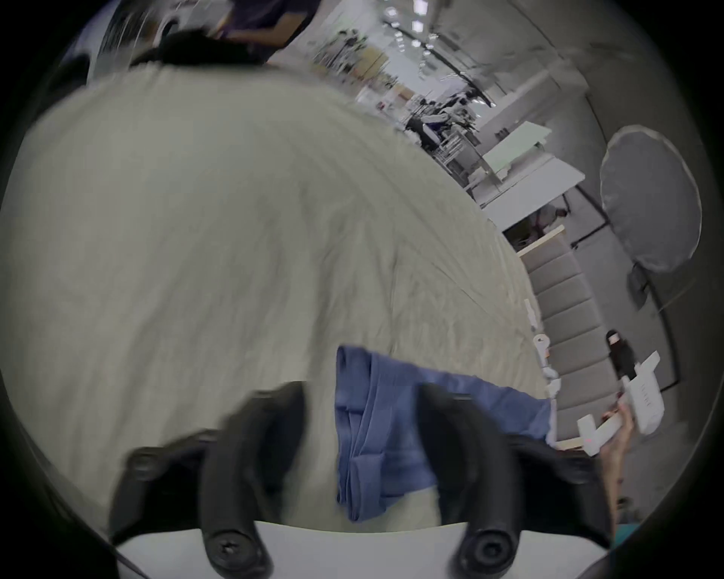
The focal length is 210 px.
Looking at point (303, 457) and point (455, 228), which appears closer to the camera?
point (303, 457)

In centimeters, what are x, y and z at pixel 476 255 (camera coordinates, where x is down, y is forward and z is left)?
(-8.9, 48.8, -28.6)

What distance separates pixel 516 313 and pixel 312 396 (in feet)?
2.181

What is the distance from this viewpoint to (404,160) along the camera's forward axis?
0.492 m

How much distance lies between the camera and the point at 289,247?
16.9cm

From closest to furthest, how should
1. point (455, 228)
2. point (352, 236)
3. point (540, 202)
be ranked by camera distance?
point (352, 236) < point (455, 228) < point (540, 202)

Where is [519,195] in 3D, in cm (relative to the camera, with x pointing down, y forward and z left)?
(-141.6, 242.1, -231.6)

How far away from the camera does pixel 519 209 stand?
2.297 m

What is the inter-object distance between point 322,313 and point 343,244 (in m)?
0.080

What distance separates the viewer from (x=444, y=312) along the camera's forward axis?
27.7 centimetres

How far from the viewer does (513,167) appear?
2.781 meters

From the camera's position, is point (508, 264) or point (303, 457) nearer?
point (303, 457)

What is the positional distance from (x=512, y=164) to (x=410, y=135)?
6.708 feet

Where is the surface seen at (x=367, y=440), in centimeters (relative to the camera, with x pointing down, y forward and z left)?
(10.7, 13.0, -0.3)

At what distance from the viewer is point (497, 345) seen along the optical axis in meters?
0.364

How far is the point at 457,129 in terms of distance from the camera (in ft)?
9.550

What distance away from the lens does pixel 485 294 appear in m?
0.419

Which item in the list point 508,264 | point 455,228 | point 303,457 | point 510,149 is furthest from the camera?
point 510,149

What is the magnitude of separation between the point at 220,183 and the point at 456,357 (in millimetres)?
328

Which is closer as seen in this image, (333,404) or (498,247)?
(333,404)

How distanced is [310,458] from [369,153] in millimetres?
471

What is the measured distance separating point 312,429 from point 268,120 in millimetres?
387

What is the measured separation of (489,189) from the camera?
3.185m
